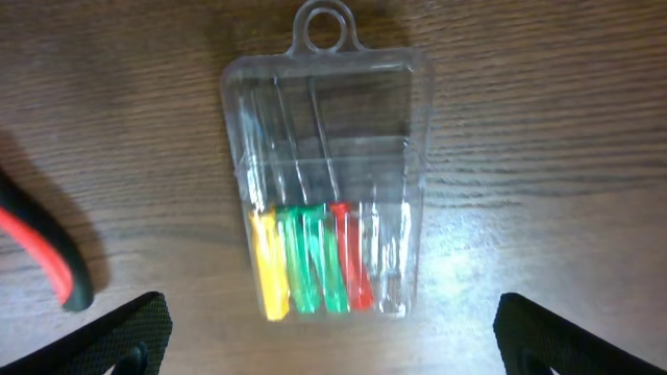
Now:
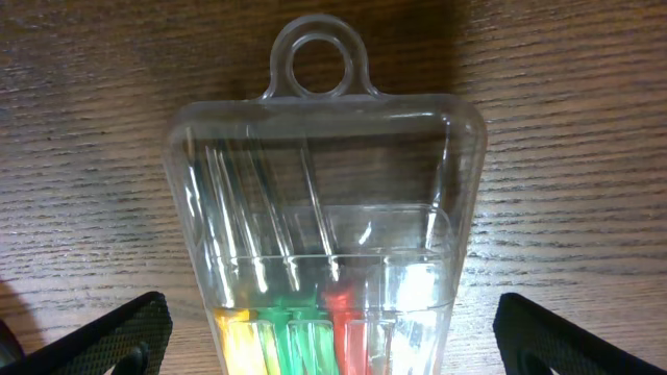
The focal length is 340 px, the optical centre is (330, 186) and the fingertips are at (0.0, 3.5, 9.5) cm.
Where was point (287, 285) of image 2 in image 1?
[302, 197]
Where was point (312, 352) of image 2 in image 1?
[320, 242]
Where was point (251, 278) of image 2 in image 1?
[276, 187]
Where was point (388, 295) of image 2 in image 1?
[376, 192]
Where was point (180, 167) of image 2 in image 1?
[232, 102]
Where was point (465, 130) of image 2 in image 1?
[424, 78]
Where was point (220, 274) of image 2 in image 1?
[255, 180]
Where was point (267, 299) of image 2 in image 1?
[288, 208]
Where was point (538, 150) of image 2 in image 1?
[478, 94]
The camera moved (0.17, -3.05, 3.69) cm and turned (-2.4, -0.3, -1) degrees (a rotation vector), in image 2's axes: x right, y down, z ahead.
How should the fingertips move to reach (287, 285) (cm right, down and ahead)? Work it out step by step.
In image 1: (302, 197)
Lens distortion: small
Corrected for the turn = (302, 197) rotated by (2.4, 0.3, 1) degrees = (304, 182)
Shift in y = 182 - 285 = -103 px
Pixels from centre = 182 - 186 = -4 px
Depth = (focal length * move down - pixels from centre * move ahead) / shift = (340 * (-3.05) - (-4) * 3.69) / (-103) = (-1037 - (-14.76)) / (-103) = -1022.24 / (-103) = 9.9 cm
Right of the camera = (x - centre x) * depth / focal length = (287 - 330) * 9.9 / 340 = -1.3 cm
Down from the camera = (y - centre y) * depth / focal length = (285 - 186) * 9.9 / 340 = 2.9 cm
Offset = (right, down, depth) - fingertips = (-1.3, 2.9, 9.9) - (0.0, 3.5, 9.5) = (-1.3, -0.6, 0.4) cm
Between the fingers? maybe
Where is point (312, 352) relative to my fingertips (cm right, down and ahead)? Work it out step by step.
In image 1: (320, 242)
Lens distortion: small
Corrected for the turn = (320, 242) rotated by (2.4, 0.3, 1) degrees = (321, 227)
Shift in y = 227 - 352 = -125 px
Pixels from centre = 227 - 186 = 41 px
Depth = (focal length * move down - pixels from centre * move ahead) / shift = (340 * (-3.05) - 41 * 3.69) / (-125) = (-1037 - 151.29) / (-125) = -1188.29 / (-125) = 9.5 cm
Right of the camera = (x - centre x) * depth / focal length = (312 - 330) * 9.5 / 340 = -0.5 cm
Down from the camera = (y - centre y) * depth / focal length = (352 - 186) * 9.5 / 340 = 4.6 cm
Offset = (right, down, depth) - fingertips = (-0.5, 4.6, 9.5) - (0.0, 3.5, 9.5) = (-0.5, 1.1, 0.0) cm
Between the fingers? maybe
